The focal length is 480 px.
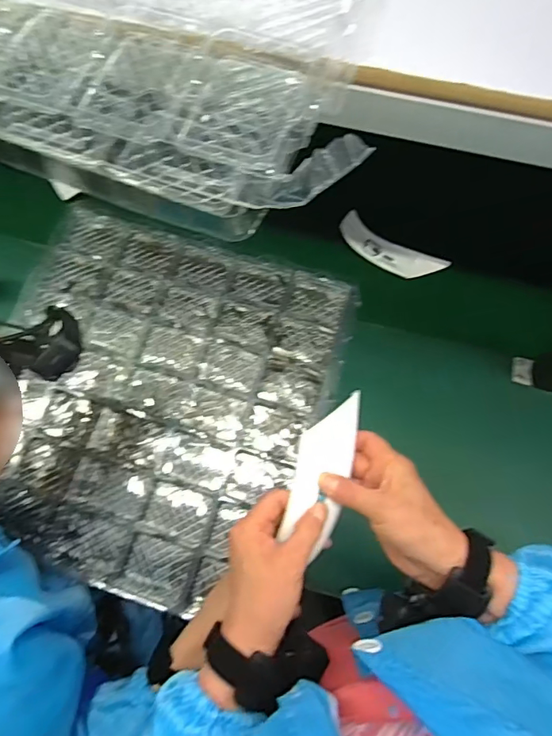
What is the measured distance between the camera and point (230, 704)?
352mm

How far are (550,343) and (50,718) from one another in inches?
33.21

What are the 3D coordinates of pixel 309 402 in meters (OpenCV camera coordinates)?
(0.049, 0.048, 0.705)

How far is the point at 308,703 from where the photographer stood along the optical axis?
0.307m

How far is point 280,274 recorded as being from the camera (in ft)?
2.470

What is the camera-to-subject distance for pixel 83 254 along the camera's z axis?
0.773 metres

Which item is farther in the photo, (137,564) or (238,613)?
(137,564)

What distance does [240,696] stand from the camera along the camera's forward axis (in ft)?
1.167

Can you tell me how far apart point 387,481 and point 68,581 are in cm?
47.1

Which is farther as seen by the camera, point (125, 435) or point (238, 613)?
point (125, 435)

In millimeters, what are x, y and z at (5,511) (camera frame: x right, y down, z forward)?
(-370, 194, 677)

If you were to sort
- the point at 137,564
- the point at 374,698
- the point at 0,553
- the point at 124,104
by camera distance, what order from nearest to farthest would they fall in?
the point at 124,104 < the point at 374,698 < the point at 0,553 < the point at 137,564

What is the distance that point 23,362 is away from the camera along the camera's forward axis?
45.1 cm

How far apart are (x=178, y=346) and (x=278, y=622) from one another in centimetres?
45.8

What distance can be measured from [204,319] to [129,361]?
129 millimetres

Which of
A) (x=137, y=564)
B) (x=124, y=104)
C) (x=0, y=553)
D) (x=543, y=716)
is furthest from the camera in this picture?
(x=137, y=564)

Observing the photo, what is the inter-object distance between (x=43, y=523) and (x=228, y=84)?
1.990ft

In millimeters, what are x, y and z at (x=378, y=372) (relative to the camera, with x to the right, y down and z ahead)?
(256, 8, 1196)

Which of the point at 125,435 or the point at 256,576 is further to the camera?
the point at 125,435

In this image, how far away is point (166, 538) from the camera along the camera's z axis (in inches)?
26.08

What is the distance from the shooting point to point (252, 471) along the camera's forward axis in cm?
69.1

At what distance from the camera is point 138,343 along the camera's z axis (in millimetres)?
735

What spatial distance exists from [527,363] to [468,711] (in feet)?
1.893
